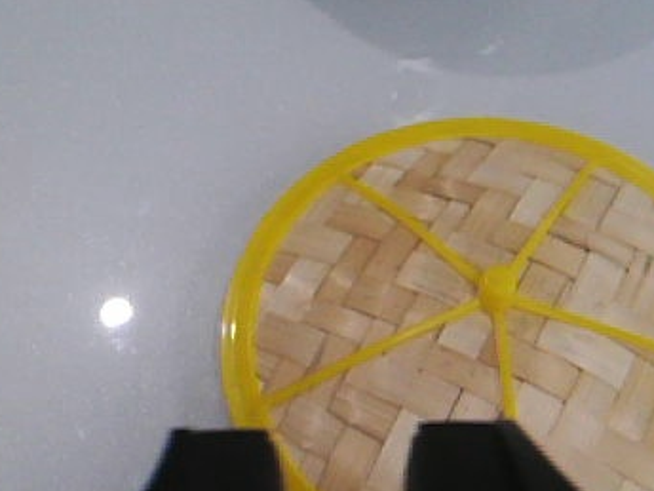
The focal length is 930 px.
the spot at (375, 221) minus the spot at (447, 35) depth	-103 mm
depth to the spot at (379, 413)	351 mm
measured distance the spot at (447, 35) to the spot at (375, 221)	153 mm
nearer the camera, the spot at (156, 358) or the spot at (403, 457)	the spot at (403, 457)
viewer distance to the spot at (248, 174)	455 mm
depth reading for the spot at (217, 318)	410 mm
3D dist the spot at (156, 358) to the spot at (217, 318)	31 mm
